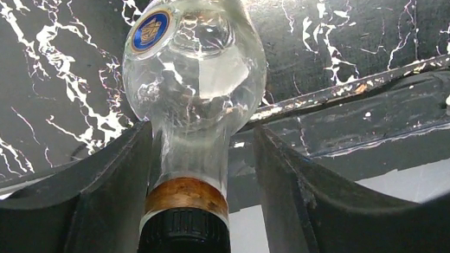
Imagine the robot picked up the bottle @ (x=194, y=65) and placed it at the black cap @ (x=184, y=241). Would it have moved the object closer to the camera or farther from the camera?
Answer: closer
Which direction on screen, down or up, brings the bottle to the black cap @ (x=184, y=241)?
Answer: down
